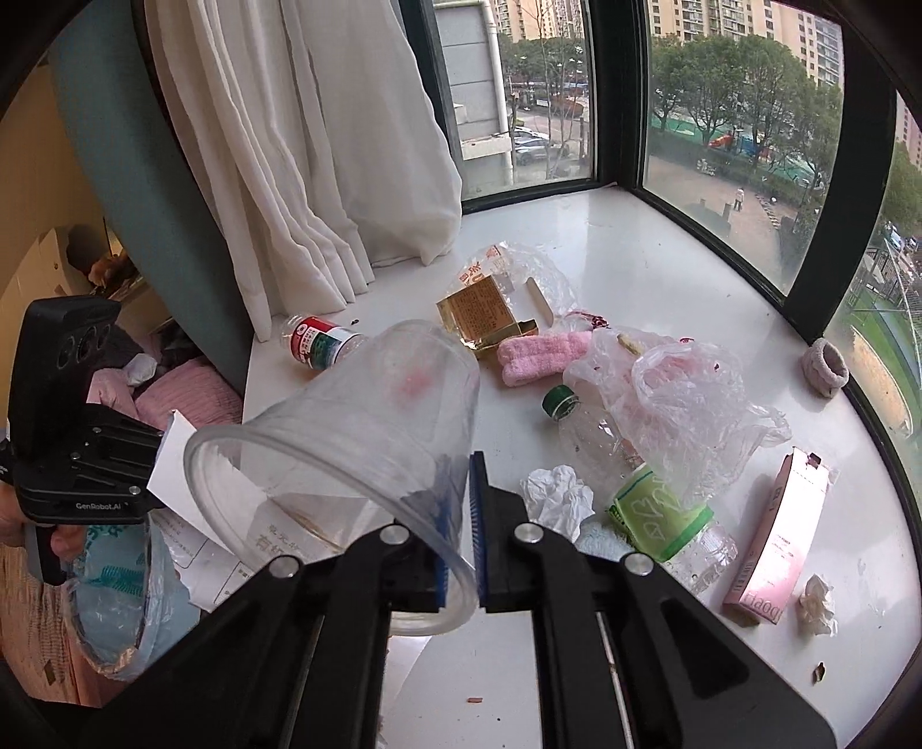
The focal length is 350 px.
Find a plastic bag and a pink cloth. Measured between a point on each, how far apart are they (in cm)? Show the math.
Plastic bag: at (673, 396), depth ≈ 22.5 cm
Pink cloth: at (529, 357), depth ≈ 35.1 cm
Gap in the image plane ≈ 9.4 cm
Depth gap = 35.1 - 22.5 = 12.6 cm
Distance = √(gap in the image plane² + depth gap²) = √(9.4² + 12.6²) = 15.7 cm
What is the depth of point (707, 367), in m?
0.230
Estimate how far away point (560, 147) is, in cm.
57.8
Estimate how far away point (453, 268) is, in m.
0.519
